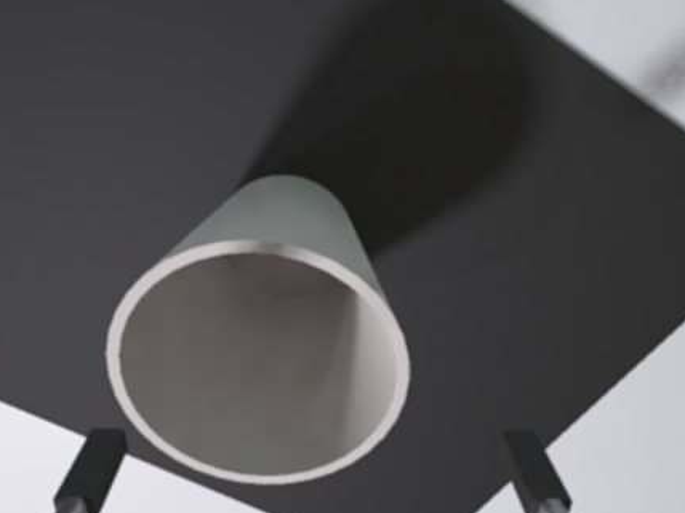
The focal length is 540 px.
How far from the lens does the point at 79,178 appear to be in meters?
0.200

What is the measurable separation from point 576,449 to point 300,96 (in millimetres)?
212

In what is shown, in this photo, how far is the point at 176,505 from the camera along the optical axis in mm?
281

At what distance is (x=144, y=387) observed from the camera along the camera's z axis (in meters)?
0.145

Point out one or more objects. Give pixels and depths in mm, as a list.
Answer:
- cup (261, 341): 196 mm

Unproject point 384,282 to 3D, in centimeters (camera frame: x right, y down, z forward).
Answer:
(1.7, 1.1, 22.1)

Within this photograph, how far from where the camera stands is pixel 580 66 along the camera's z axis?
7.34 inches

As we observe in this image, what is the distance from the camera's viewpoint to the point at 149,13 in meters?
0.176

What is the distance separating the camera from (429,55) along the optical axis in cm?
18.4

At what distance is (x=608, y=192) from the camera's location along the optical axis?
0.206 metres

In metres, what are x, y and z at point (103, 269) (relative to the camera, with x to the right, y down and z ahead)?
(-0.099, 0.006, 0.216)

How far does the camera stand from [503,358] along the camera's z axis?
238mm
